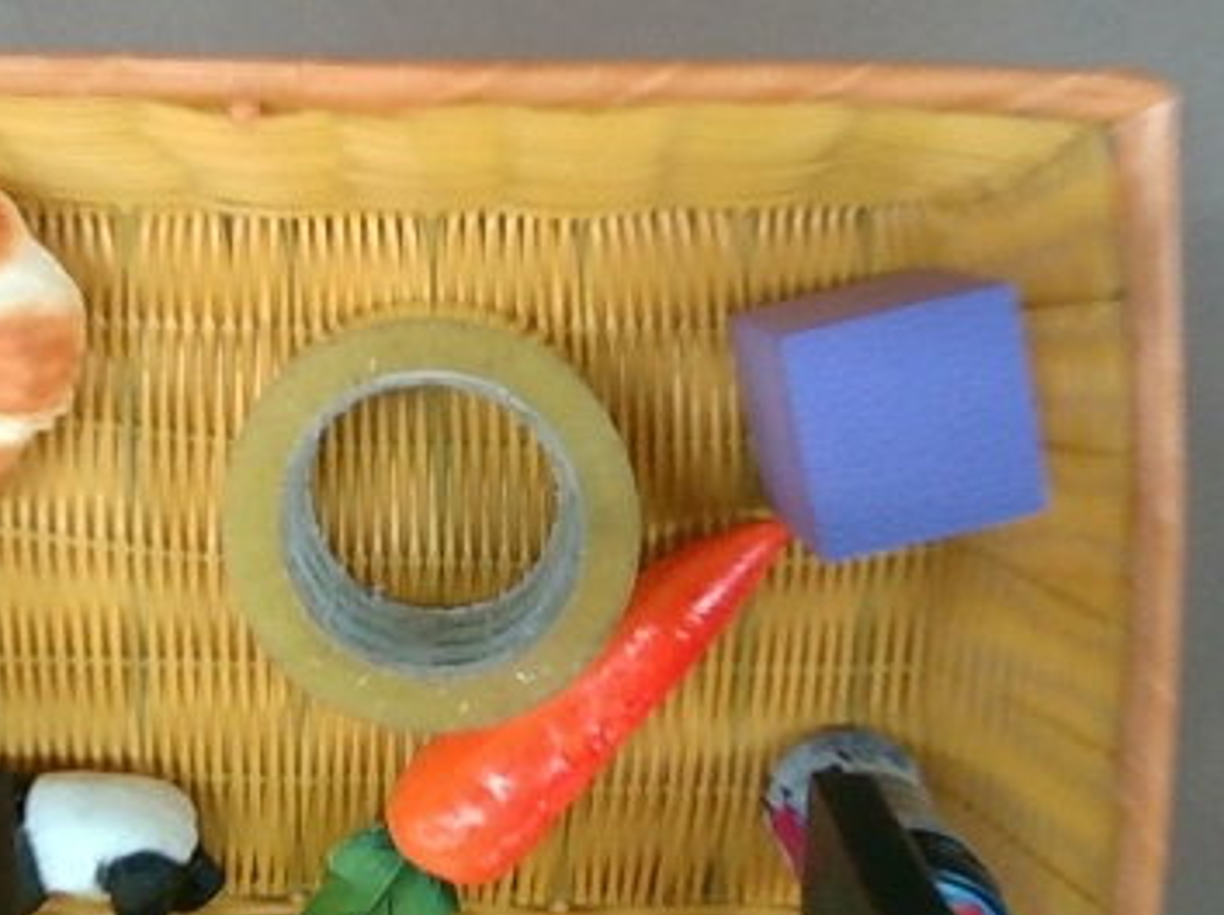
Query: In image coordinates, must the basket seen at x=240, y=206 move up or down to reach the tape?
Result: down
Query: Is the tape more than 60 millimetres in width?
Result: Yes
